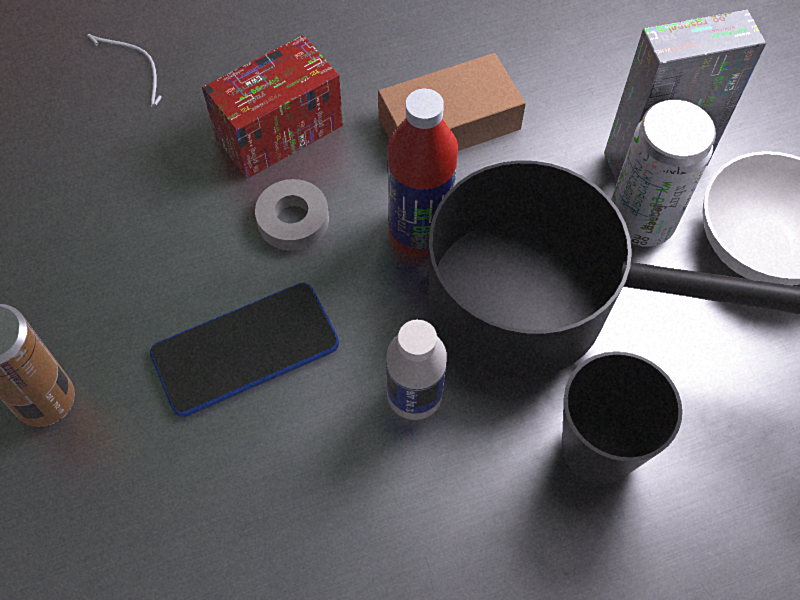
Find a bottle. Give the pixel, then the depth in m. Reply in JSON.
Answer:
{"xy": [419, 171], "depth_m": 0.805}

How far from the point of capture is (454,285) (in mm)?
904

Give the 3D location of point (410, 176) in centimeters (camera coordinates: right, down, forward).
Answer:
(0.9, -10.3, 81.1)

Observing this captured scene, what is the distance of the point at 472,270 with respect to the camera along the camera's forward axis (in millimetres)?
912

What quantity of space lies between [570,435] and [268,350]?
27.9cm

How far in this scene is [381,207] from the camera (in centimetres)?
94.9

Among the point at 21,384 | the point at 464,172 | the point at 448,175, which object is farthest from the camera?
the point at 464,172

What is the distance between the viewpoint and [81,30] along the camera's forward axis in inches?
41.50

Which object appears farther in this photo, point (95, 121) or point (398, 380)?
point (95, 121)

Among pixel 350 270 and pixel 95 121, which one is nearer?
pixel 350 270

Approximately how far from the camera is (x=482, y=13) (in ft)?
3.507

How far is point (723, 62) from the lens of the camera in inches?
32.61

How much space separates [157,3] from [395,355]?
21.41 inches

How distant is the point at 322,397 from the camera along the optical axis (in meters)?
0.856

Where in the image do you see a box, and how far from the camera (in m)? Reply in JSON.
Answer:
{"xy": [687, 73], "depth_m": 0.830}

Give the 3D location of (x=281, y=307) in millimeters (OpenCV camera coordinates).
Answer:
(-108, 7, 888)

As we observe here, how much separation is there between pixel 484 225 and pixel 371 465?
0.259 m

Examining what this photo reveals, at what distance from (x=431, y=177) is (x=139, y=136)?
0.346 meters

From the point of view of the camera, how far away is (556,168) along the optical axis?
857mm
